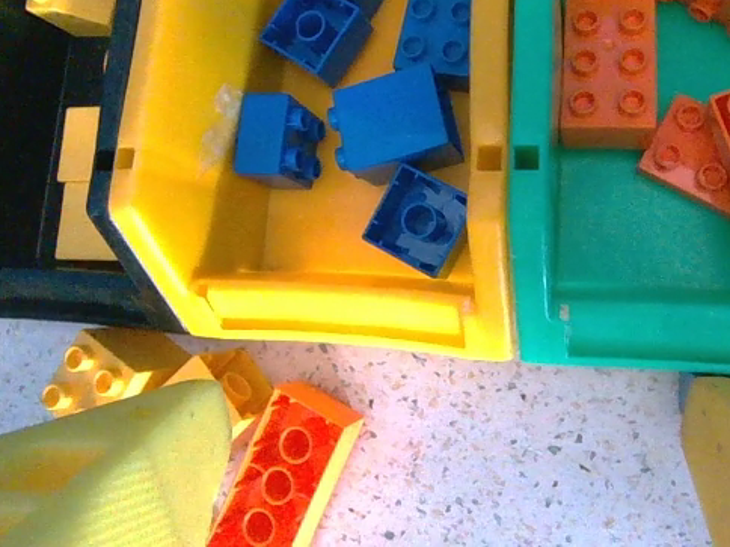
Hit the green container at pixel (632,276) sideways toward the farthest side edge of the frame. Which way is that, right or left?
left

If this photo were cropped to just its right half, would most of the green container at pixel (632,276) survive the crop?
yes

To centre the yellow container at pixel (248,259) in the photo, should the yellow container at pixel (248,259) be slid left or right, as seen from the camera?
right

